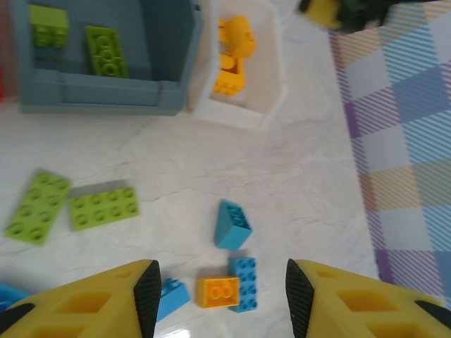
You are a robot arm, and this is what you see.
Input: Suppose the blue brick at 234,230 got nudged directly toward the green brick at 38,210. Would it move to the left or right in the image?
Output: left
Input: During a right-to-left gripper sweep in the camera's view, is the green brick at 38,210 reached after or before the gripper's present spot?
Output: after
